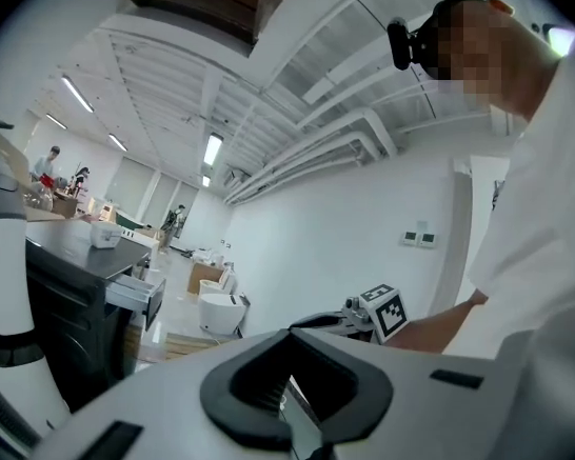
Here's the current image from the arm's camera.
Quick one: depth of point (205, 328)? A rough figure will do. 181 cm
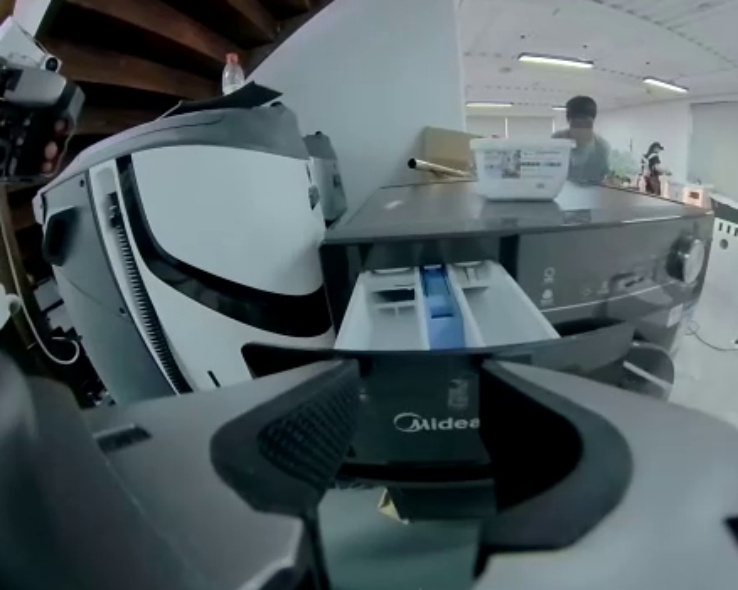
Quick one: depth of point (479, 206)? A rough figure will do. 32 cm
